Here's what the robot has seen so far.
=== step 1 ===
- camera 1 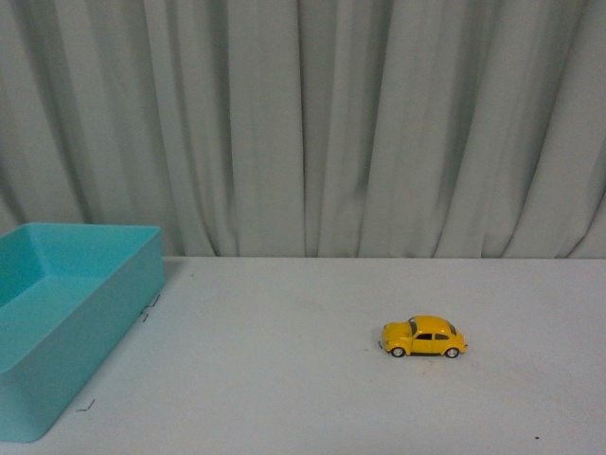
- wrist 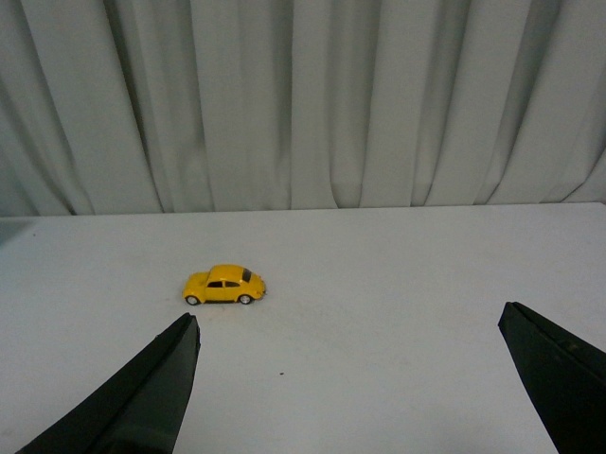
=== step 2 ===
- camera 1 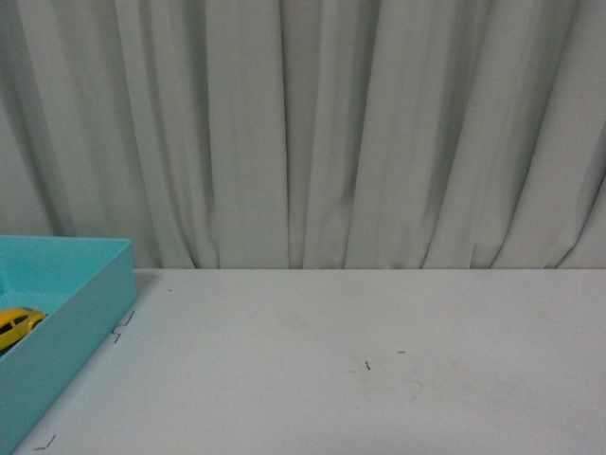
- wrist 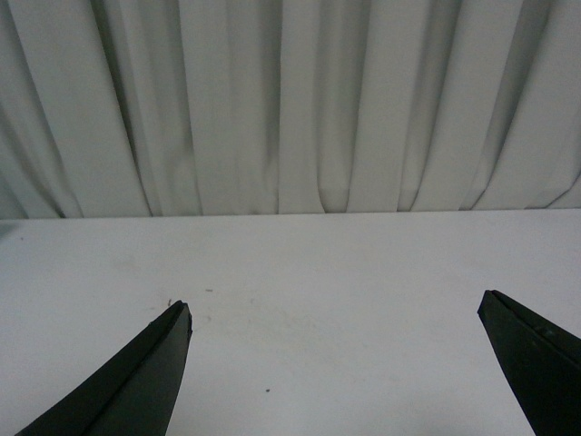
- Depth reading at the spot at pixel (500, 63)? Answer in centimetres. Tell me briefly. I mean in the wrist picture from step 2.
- 49.4 centimetres.
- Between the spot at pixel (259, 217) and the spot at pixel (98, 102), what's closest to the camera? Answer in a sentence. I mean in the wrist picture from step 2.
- The spot at pixel (98, 102) is nearer.
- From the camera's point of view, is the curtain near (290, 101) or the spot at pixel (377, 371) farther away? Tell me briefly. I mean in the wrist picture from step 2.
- The curtain near (290, 101), by depth.
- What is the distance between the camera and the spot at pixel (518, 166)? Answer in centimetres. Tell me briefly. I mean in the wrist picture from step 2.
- Maybe 58.6 centimetres.
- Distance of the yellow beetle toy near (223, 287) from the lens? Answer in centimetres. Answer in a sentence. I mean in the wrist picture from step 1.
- The yellow beetle toy near (223, 287) sits about 46.1 centimetres away.
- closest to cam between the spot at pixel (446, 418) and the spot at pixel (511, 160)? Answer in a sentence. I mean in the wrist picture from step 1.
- The closer one is the spot at pixel (446, 418).
